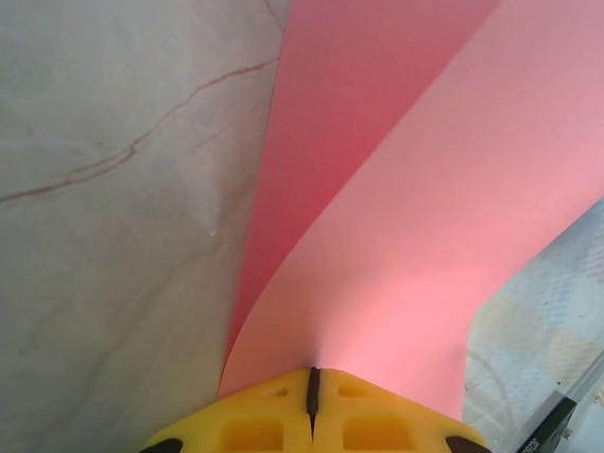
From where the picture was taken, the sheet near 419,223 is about ninety-nine millimetres away.
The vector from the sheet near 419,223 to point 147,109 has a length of seventy-four millimetres.
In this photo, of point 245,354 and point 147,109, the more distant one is point 245,354.
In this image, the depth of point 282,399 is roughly seventy-four millimetres.
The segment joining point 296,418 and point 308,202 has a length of thirty-seven millimetres.
